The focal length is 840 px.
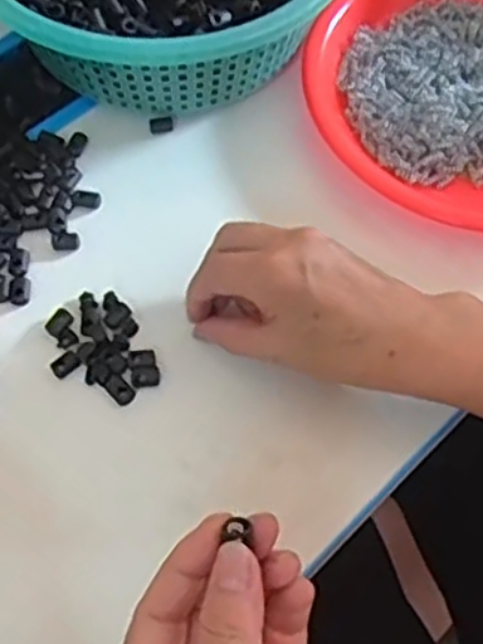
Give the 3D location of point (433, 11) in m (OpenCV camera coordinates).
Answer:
(0.131, -0.212, 0.562)

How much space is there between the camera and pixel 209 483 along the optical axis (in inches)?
16.70

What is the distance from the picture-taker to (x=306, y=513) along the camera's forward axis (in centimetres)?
41.1

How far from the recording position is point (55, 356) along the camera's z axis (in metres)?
0.457

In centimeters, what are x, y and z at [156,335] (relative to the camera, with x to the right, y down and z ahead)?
(-4.6, 0.7, 46.4)

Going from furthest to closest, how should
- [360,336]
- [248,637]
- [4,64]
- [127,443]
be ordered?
[4,64] → [127,443] → [360,336] → [248,637]

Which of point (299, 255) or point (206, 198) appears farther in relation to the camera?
point (206, 198)

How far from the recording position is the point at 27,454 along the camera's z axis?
0.439 meters

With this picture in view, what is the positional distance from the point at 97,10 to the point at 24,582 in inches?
12.09

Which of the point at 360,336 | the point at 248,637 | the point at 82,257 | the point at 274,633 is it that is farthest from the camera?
the point at 82,257

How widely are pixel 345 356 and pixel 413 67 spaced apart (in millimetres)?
228

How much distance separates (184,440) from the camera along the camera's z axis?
0.435 metres

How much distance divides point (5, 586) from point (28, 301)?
0.493 ft

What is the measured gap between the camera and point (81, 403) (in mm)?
446

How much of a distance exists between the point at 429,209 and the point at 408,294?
0.311 ft

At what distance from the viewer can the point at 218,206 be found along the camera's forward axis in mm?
509

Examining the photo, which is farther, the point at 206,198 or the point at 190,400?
the point at 206,198

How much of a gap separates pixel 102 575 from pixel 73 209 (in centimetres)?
21.1

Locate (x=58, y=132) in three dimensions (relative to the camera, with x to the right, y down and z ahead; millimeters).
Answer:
(-115, -119, 531)

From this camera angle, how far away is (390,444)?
0.420 m

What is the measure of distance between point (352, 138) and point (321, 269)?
0.483ft

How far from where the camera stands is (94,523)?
0.424 m

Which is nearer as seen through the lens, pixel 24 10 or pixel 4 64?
pixel 24 10
